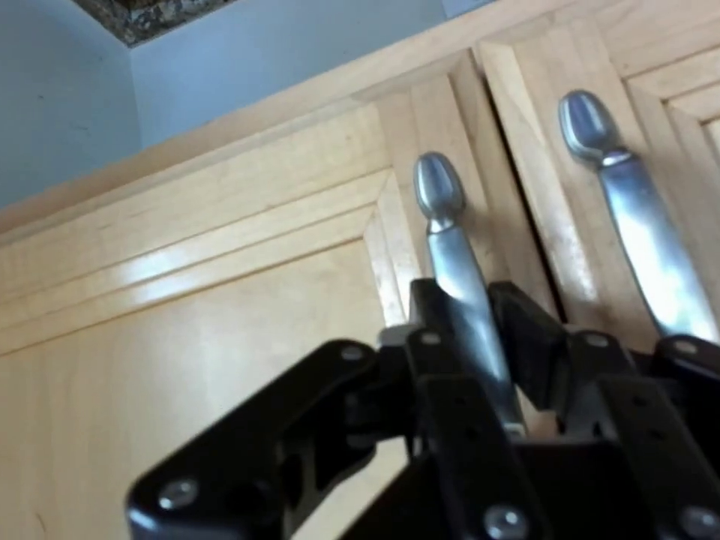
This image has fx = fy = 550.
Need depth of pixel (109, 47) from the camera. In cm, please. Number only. 67.1
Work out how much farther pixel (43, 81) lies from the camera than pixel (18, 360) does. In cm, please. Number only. 29.4
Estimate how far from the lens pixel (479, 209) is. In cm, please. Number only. 18.1
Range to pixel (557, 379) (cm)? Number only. 12.2
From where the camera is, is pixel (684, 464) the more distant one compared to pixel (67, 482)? no
